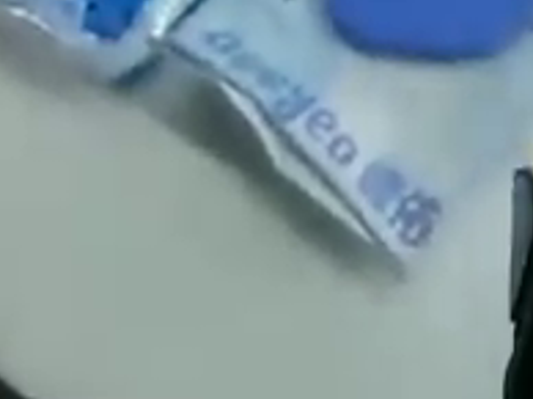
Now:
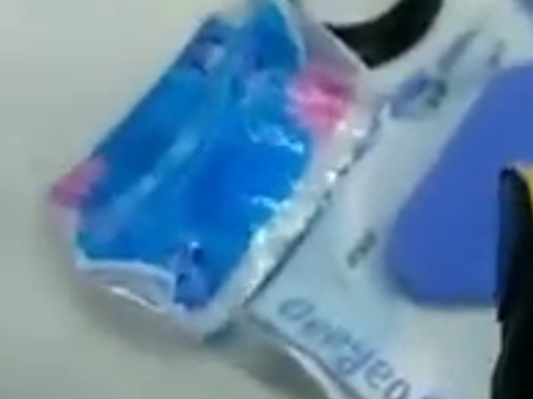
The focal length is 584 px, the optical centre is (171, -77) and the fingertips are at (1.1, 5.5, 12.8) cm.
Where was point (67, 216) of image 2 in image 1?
out of view
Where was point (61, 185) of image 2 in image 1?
out of view
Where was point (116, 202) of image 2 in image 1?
out of view
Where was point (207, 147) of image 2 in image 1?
out of view
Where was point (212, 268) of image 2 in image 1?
out of view
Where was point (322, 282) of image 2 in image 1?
[253, 13]
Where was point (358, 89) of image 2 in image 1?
out of view
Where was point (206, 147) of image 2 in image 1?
out of view
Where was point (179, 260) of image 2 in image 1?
out of view
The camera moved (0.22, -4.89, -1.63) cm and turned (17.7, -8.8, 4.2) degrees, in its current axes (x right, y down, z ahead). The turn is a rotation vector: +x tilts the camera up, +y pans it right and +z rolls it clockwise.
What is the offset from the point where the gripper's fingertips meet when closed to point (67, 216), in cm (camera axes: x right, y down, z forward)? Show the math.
Same point in image 1: out of view, so can't triangulate
Depth ≈ 22.1 cm
Right of the camera ≈ -4.4 cm
Down from the camera ≈ 12.3 cm
From the fingertips = (right, down, depth) - fingertips = (-4.4, 12.3, 22.1) - (1.1, 5.5, 12.8) = (-5.5, 6.8, 9.3) cm
Would the fingertips close on that exact spot? no
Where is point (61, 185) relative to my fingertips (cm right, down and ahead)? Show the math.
Same point in image 1: out of view, so can't triangulate
Depth ≈ 24.1 cm
Right of the camera ≈ -4.9 cm
Down from the camera ≈ 11.8 cm
From the fingertips = (right, down, depth) - fingertips = (-4.9, 11.8, 24.1) - (1.1, 5.5, 12.8) = (-6.0, 6.3, 11.3) cm
Would the fingertips close on that exact spot? no
